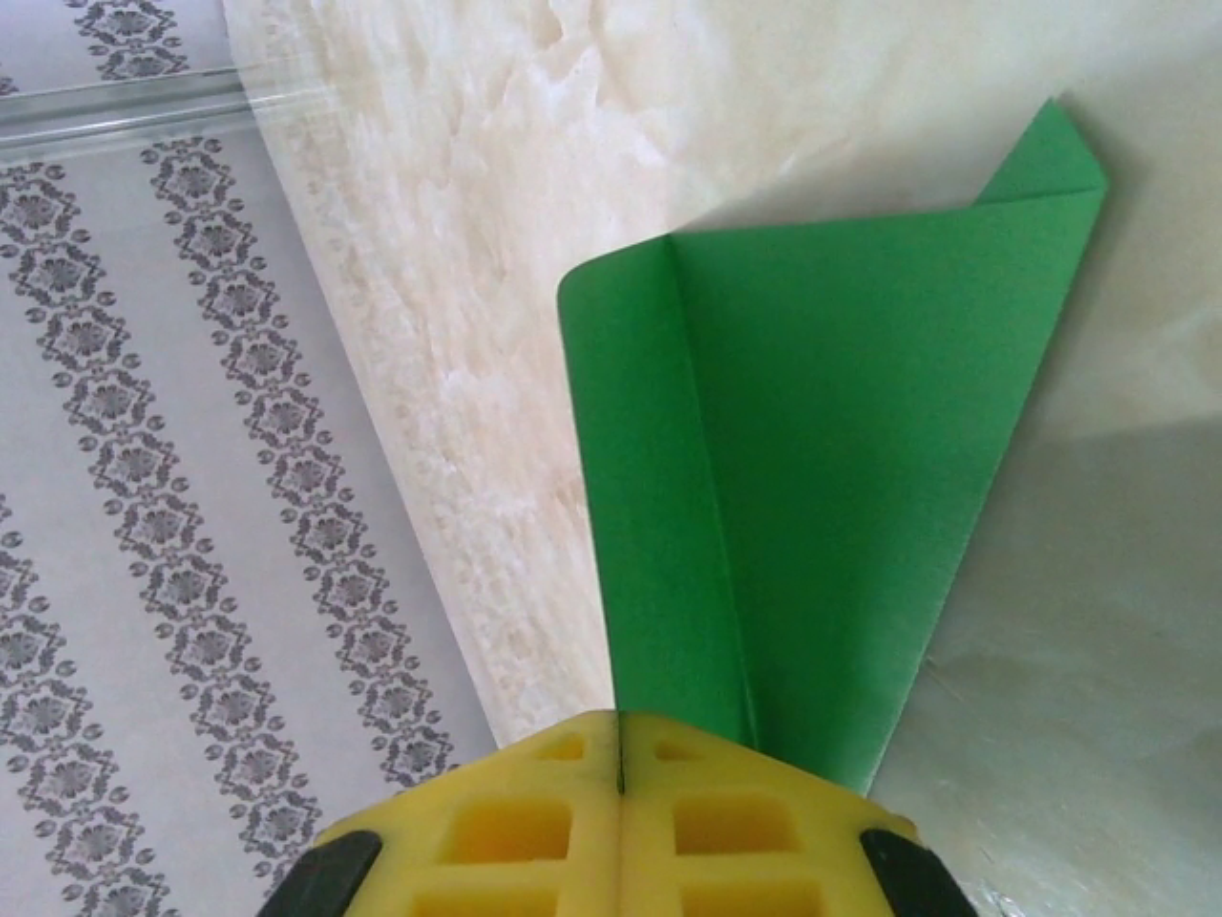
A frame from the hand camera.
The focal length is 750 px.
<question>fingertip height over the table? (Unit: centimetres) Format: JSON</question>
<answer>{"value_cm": 5.4}</answer>
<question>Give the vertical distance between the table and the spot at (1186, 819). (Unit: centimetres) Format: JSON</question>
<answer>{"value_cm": 0.0}</answer>
